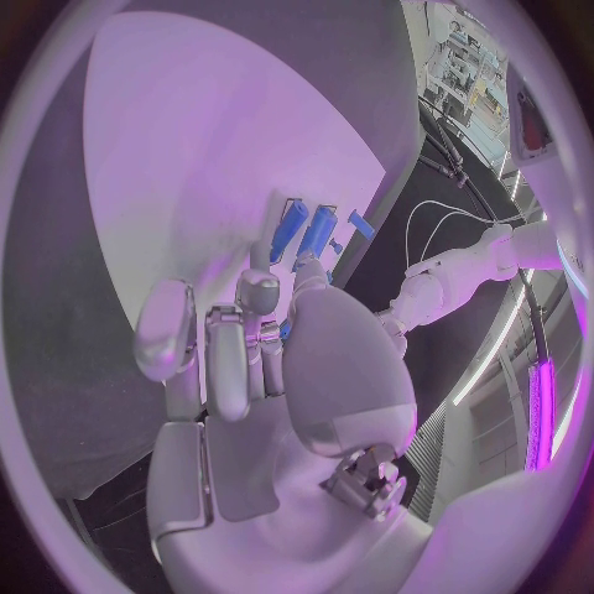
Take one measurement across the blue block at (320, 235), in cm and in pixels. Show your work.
Actual size ≈ 2.3 cm
Opposite edges: (307, 229), (328, 239)
Size in pixels = √((328 − 307)² + (239 − 229)²) = 23 px
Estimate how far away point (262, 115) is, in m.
0.072
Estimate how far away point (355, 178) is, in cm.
19.6
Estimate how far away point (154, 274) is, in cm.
7.9
